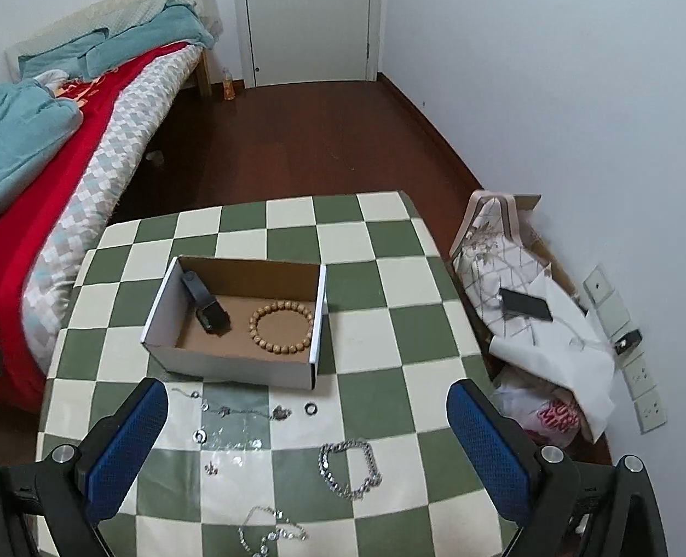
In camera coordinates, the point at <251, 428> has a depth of 12 in.
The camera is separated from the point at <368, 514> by 10 in.
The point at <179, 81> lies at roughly 43 in from the camera.
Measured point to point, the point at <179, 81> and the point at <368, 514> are 59 in apart.
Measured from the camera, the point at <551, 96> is 28 in away.
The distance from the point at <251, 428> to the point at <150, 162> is 59 in.
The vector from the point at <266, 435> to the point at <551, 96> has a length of 41 in.
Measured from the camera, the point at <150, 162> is 53 in away.
